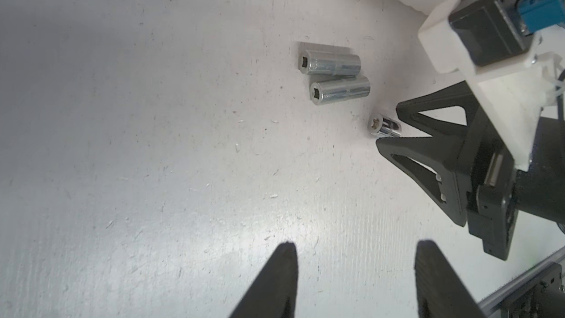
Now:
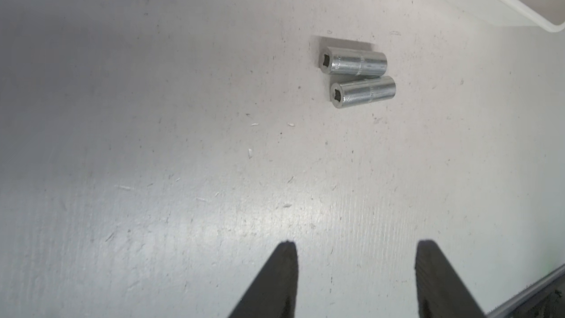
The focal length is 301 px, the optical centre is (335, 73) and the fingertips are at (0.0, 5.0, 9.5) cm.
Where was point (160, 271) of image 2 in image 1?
[156, 257]
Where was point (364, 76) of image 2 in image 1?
[340, 76]
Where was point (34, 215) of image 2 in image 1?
[42, 203]
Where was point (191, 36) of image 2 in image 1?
[181, 42]
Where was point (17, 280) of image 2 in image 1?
[26, 263]
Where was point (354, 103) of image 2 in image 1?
[332, 100]
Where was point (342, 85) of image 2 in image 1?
[321, 84]
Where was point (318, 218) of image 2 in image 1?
[303, 209]
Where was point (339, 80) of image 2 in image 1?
[317, 80]
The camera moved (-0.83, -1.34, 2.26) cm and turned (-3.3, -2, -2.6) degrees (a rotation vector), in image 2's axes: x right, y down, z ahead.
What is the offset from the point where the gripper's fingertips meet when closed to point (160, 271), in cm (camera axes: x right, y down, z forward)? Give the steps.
Match in image 1: (156, 257)
Lens distortion: small
Without the rotation = (156, 257) rotated by (3.3, 2, 2.6) degrees = (168, 223)
Disparity in y = 223 - 271 = -48 px
Pixels from centre = 223 - 73 = 150 px
Depth = (focal length * move down - pixels from centre * move ahead) / disparity = (301 * (-1.34) - 150 * 2.26) / (-48) = (-403.34 - 339) / (-48) = -742.34 / (-48) = 15.5 cm
Right of the camera ~ -9.2 cm
Down from the camera ~ 9.6 cm
Offset = (right, down, depth) - fingertips = (-9.2, 9.6, 15.5) - (0.0, 5.0, 9.5) = (-9.2, 4.6, 6.0) cm
Would closing now pinch that exact spot? no
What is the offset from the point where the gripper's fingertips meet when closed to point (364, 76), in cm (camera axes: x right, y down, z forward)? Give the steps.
Match in image 1: (340, 76)
Lens distortion: small
Without the rotation = (340, 76) rotated by (3.3, 2, 2.6) degrees = (351, 59)
Disparity in y = 59 - 76 = -17 px
Pixels from centre = 59 - 73 = -14 px
Depth = (focal length * move down - pixels from centre * move ahead) / disparity = (301 * (-1.34) - (-14) * 2.26) / (-17) = (-403.34 - (-31.64)) / (-17) = -371.7 / (-17) = 21.9 cm
Right of the camera = (x - centre x) * depth / focal length = (364 - 335) * 21.9 / 301 = 2.1 cm
Down from the camera = (y - centre y) * depth / focal length = (76 - 73) * 21.9 / 301 = 0.2 cm
Offset = (right, down, depth) - fingertips = (2.1, 0.2, 21.9) - (0.0, 5.0, 9.5) = (2.1, -4.8, 12.4) cm
Would closing now pinch that exact spot? no
